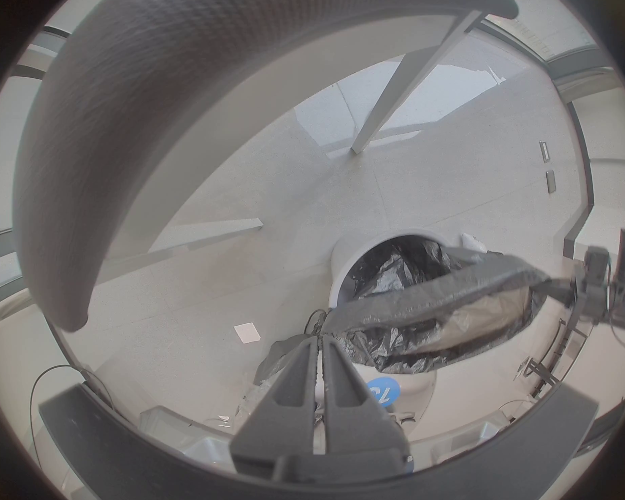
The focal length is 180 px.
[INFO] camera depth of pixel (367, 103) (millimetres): 385
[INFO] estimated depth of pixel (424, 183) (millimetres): 432
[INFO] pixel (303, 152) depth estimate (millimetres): 420
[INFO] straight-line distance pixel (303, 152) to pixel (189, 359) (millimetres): 875
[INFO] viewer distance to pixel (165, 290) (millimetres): 502
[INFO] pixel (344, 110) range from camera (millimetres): 393
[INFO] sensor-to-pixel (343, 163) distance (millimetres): 426
